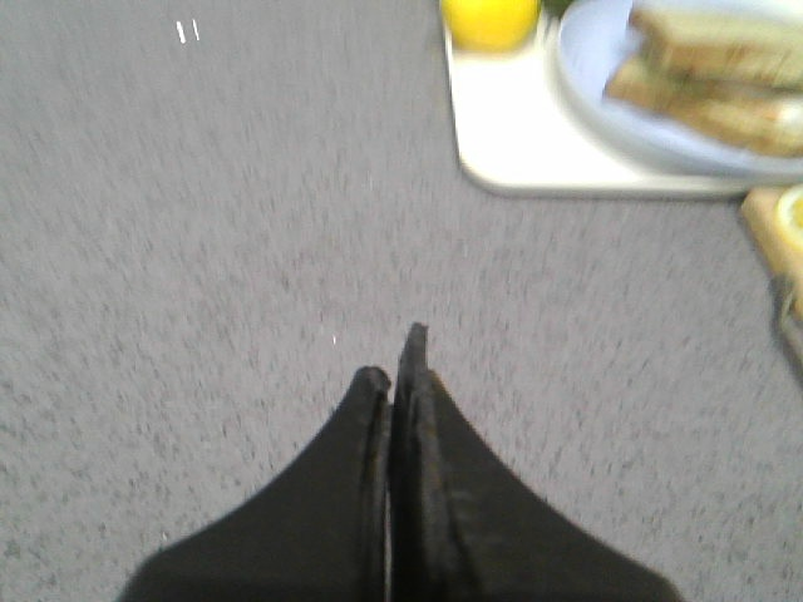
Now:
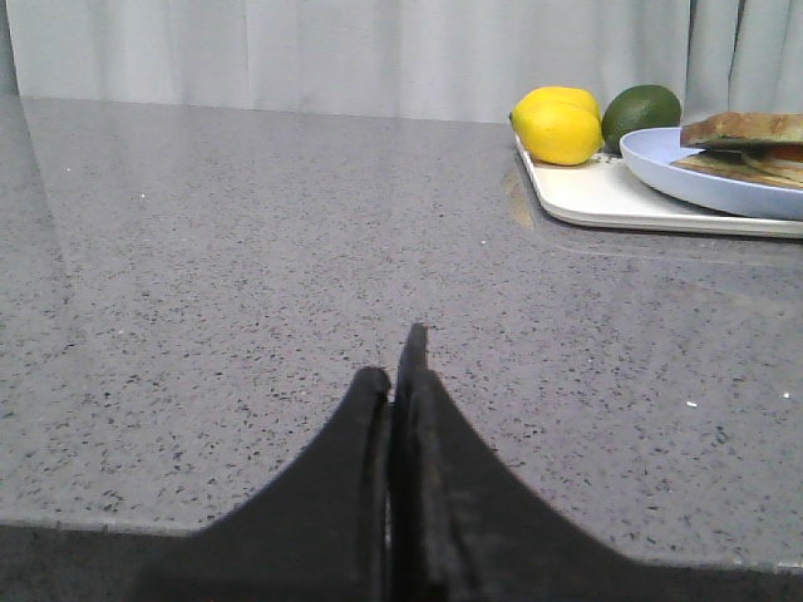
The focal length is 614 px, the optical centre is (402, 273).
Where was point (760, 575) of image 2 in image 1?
out of view
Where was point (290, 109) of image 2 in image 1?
out of view
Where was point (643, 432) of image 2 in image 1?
hidden
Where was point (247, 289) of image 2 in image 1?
[123, 360]
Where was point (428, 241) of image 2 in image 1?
[329, 240]
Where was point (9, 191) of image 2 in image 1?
out of view
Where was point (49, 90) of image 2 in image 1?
out of view
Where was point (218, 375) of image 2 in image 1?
[100, 528]
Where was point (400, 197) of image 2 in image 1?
[299, 144]
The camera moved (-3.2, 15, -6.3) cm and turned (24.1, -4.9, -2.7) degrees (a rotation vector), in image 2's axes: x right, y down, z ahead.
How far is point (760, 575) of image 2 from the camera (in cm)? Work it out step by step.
Same point in image 1: out of view, so can't triangulate
Depth ≈ 18.2 cm
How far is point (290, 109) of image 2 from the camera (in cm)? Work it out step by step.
Same point in image 1: out of view, so can't triangulate
Depth ≈ 76.1 cm
